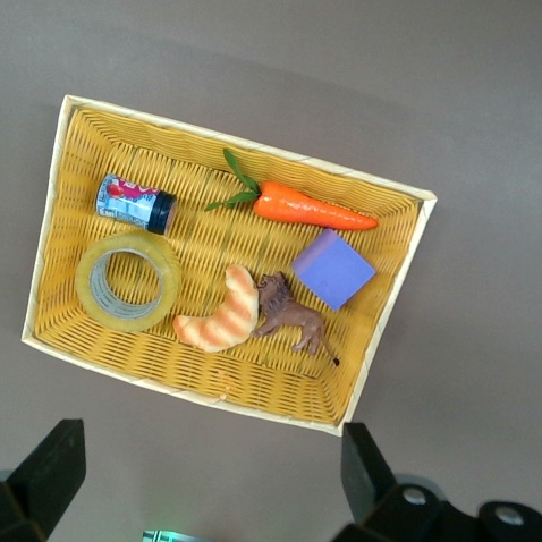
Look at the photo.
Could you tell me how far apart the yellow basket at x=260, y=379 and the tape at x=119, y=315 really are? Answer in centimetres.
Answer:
18.4 cm
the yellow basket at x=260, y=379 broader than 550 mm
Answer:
nope
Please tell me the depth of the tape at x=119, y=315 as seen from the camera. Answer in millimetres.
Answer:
496 mm
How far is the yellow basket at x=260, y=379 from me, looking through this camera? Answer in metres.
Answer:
0.536 m
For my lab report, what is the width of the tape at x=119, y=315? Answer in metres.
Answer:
0.115 m
